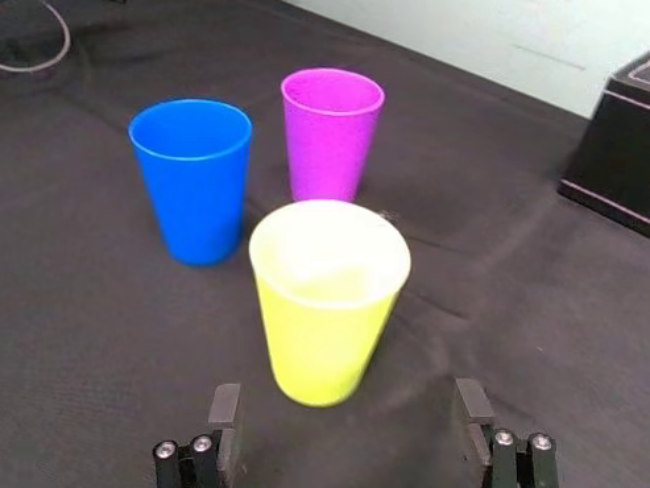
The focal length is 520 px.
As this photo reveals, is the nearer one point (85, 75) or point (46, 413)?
point (46, 413)

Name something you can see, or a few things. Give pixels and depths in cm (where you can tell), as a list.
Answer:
- purple cup (332, 131): 30.4 cm
- blue cup (194, 180): 25.8 cm
- yellow-green cup (330, 294)

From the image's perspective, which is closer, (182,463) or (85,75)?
(182,463)

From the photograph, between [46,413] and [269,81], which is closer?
[46,413]

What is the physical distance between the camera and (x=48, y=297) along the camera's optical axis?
0.282 metres

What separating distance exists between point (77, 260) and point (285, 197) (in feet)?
0.467

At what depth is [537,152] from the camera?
0.447 m

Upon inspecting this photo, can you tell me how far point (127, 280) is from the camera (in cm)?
29.6

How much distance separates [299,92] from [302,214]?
14.4 centimetres

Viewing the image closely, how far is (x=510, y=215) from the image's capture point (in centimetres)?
37.6

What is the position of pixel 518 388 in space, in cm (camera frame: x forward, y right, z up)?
(26.5, 9.8, -7.3)

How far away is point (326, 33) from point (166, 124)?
38.8 cm

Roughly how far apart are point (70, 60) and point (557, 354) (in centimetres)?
50.6

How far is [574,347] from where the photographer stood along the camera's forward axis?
28.9cm

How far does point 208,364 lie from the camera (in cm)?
25.9

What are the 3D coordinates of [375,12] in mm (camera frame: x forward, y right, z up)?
(925, 90, 416)

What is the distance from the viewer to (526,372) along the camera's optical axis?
273mm

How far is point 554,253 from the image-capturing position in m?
0.348
